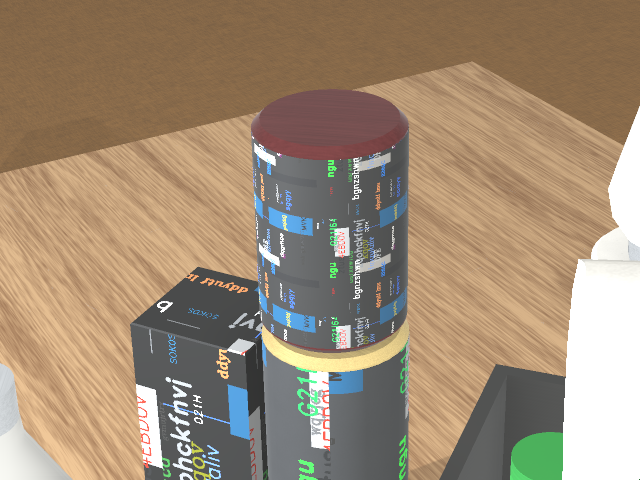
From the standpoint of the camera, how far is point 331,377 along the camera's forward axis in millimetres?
708

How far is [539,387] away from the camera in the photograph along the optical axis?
86.7 cm

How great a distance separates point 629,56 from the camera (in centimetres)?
381.7

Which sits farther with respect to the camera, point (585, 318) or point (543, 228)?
point (543, 228)

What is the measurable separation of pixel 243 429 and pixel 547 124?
0.784m

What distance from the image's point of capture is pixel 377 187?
672mm

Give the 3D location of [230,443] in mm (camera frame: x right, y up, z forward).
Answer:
(-47, -108, 782)

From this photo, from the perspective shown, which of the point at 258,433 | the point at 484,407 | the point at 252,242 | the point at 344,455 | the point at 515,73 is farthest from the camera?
the point at 515,73

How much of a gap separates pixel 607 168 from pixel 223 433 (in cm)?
70.6

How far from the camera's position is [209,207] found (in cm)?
133.3

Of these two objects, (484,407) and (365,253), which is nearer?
(365,253)

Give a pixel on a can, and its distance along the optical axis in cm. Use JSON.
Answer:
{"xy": [331, 218], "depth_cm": 67.2}

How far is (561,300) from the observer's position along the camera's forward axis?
3.862 ft

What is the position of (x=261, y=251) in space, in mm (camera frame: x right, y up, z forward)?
(-28, -6, 706)

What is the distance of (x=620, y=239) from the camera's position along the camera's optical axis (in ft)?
3.909

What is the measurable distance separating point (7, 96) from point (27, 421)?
8.951 ft

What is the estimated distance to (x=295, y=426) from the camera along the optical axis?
2.393ft

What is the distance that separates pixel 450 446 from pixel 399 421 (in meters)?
0.278
